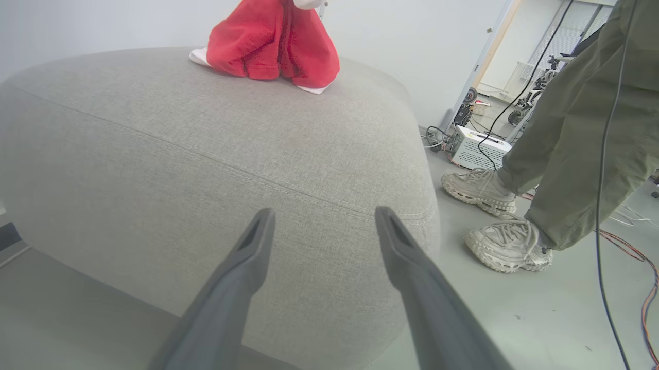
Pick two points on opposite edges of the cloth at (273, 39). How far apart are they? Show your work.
Actual size ≈ 16.1 cm
Endpoints: (214, 27), (337, 53)
Apparent size = sqrt((337 - 214)^2 + (53 - 27)^2) = 126 px
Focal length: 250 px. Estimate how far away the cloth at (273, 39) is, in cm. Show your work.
Depth = focal length * actual size / apparent size = 250 * 16.1 / 126 = 31.9 cm
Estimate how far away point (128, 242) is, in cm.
24.3
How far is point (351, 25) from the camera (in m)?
1.19
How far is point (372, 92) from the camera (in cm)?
44.3
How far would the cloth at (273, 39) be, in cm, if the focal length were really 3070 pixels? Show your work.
Depth = focal length * actual size / apparent size = 3070 * 16.1 / 126 = 392.3 cm
